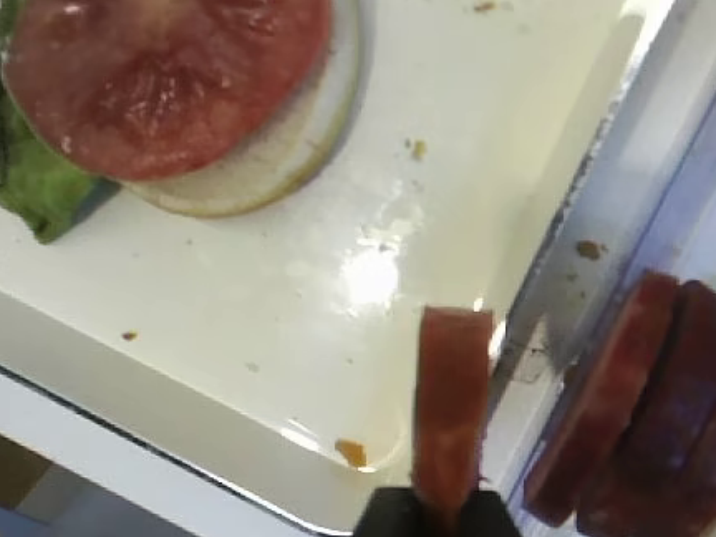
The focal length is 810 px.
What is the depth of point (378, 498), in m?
0.113
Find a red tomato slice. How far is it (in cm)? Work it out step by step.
Position in the image: (145, 63)
Edge pixels: (4, 68), (312, 68)
Size in the image = 312 - 4 = 308 px
Actual size ~ 7.5 cm
Depth = focal length * actual size / size in the image = 810 * 7.5 / 308 = 19.7 cm
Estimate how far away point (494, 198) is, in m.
0.219
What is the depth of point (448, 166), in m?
0.219
